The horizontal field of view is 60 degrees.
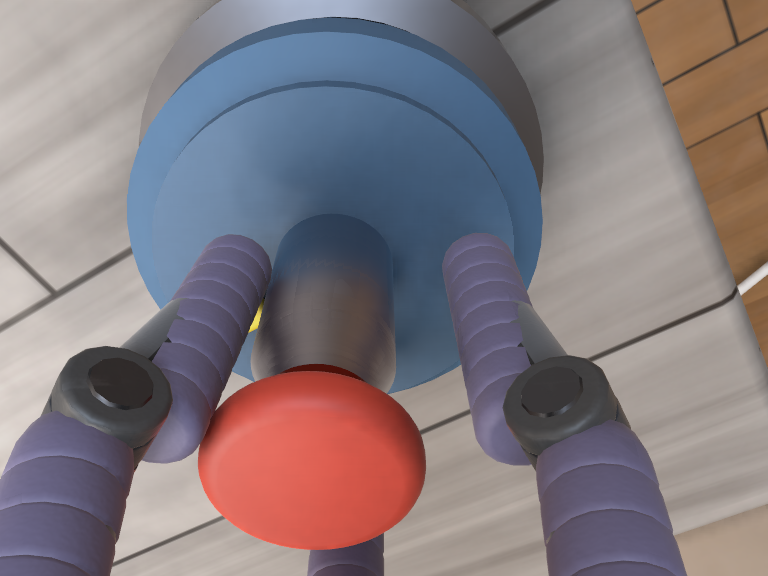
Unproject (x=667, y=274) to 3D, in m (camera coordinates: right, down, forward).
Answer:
(0.094, -0.004, 0.223)

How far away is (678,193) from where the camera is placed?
206mm

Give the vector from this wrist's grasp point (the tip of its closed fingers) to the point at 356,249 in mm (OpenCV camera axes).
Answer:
(1, -20, 3)

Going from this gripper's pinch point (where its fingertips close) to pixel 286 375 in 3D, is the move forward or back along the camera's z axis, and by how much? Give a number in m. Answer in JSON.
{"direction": "back", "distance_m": 0.036}

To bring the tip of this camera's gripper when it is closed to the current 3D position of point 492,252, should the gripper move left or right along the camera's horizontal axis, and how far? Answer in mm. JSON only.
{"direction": "right", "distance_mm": 26}

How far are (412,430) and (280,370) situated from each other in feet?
0.081

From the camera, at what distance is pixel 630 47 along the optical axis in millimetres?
183

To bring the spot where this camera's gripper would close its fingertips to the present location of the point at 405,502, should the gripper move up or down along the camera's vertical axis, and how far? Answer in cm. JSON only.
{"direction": "down", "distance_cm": 2.0}

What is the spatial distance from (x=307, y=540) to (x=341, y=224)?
0.063 meters

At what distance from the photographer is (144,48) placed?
0.182 m

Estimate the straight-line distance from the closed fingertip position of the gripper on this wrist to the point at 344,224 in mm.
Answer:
27

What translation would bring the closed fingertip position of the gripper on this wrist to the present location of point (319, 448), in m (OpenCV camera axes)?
(-0.003, 0.010, -0.036)

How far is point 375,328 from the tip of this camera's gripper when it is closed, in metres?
0.016

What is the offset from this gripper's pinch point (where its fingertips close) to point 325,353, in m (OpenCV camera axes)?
(-0.003, -0.002, -0.021)

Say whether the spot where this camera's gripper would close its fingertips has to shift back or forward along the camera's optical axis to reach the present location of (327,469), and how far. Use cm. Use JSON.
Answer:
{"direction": "back", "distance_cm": 3.4}

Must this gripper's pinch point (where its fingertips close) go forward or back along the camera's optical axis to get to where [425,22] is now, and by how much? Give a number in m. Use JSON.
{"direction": "forward", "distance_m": 0.030}

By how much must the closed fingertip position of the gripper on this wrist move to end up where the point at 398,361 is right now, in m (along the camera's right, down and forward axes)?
(0.010, 0.006, 0.036)

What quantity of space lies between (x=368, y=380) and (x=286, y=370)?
13 mm

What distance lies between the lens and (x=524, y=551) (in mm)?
303

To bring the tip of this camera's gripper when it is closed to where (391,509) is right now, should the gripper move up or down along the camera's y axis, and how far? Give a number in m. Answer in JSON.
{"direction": "down", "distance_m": 0.021}
